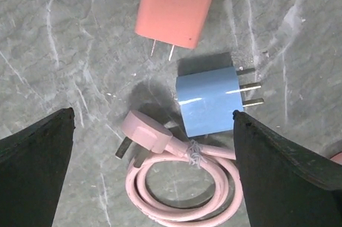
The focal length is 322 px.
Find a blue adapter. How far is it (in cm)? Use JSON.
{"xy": [209, 104], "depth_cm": 21.5}
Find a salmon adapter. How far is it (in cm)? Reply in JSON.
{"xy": [176, 6], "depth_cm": 19.0}
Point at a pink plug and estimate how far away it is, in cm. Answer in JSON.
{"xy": [147, 132], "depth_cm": 22.1}
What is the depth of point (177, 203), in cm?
29.1
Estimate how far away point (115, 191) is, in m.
0.291
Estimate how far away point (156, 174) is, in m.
0.279
